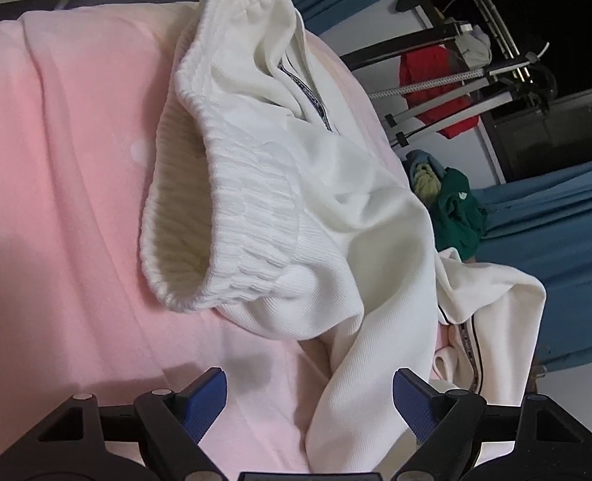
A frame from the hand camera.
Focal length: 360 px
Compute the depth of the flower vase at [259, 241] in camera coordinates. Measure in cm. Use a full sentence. I can't answer that: there isn't a flower vase in the photo.
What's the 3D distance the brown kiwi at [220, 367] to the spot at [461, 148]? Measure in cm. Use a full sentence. I can't tell, because I don't see any brown kiwi.
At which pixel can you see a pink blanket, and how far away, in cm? [40, 192], 14 centimeters
